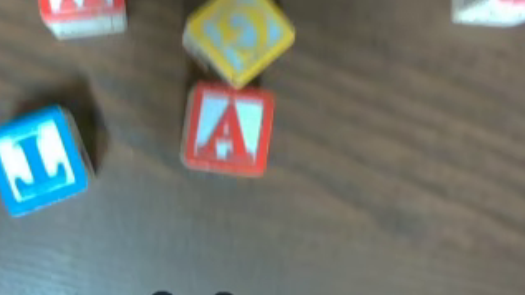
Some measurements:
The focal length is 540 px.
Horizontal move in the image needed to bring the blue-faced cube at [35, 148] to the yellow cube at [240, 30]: right.
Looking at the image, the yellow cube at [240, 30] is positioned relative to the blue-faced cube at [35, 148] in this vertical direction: up.
